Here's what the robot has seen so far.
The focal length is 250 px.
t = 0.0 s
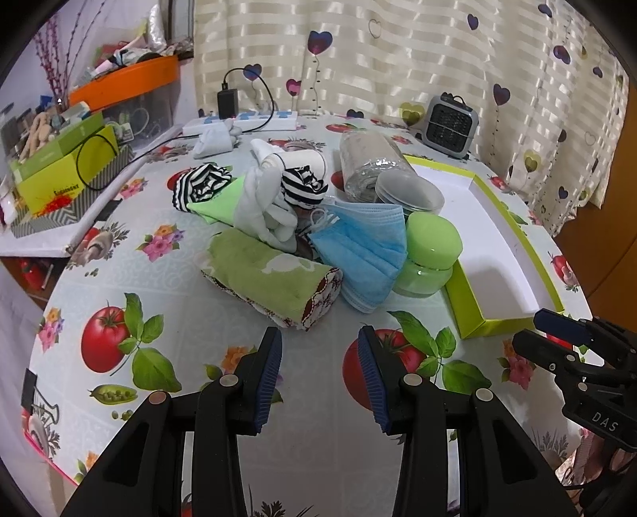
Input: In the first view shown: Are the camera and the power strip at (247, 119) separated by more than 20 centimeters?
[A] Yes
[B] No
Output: [A]
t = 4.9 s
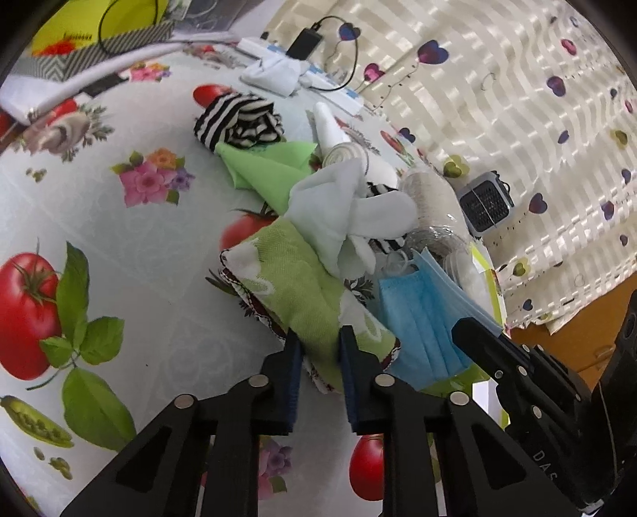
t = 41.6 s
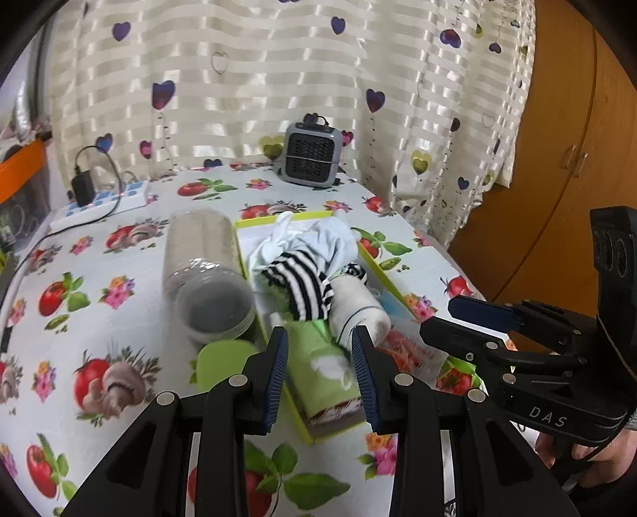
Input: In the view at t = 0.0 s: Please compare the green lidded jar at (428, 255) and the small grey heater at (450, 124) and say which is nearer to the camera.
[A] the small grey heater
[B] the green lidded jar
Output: [B]
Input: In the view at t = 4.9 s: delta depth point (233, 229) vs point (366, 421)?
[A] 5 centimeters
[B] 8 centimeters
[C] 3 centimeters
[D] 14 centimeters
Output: [B]
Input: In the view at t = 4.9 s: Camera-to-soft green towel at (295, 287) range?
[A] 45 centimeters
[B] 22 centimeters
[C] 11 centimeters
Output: [C]
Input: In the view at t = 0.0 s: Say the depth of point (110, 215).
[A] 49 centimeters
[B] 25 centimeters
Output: [B]
